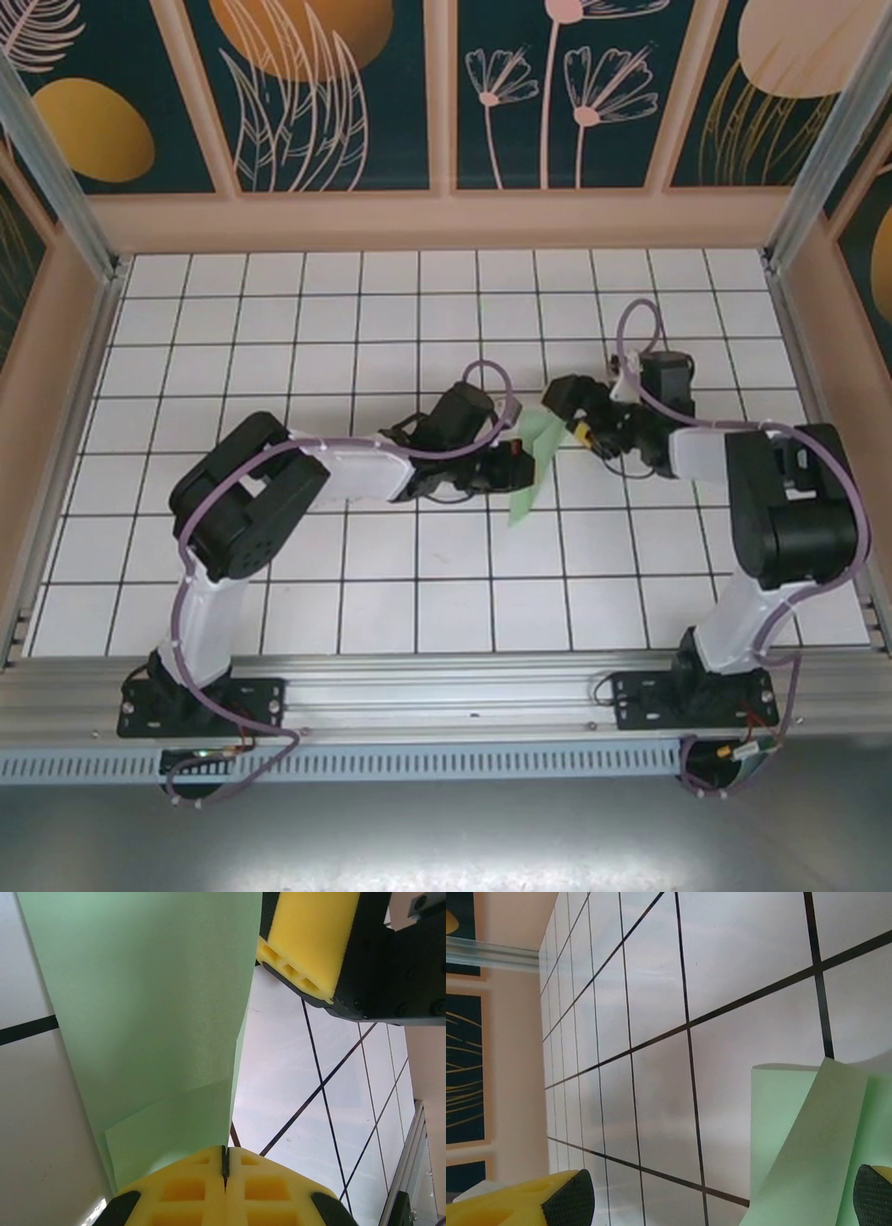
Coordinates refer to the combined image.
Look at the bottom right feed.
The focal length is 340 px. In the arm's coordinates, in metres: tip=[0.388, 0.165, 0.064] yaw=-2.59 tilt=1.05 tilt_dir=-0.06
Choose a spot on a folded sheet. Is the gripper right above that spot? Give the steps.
Folded sheet: at (828, 1144)
Where the gripper would land: (810, 1165)
Error right in the image ≈ 0.005 m
Error up in the image ≈ 0.008 m
Image right, in the arm's axes = (cos(yaw), sin(yaw)) = (cos(-2.59), sin(-2.59)) = (-0.852, -0.524)
Image up, in the arm's axes = (-sin(yaw), cos(yaw)) = (0.524, -0.852)
Move = error right × image right + error up × image up = 0.005 × (-0.852, -0.524) + 0.008 × (0.524, -0.852) = (0.000, -0.009) m
Target = tip + move = (0.388, 0.165) + (0.000, -0.009) = (0.388, 0.156) m
Length of the move = √(0.000² + (-0.009)²) = 0.009 m
Lined up (within 0.02 m)? 0.009 < 0.02, so yes
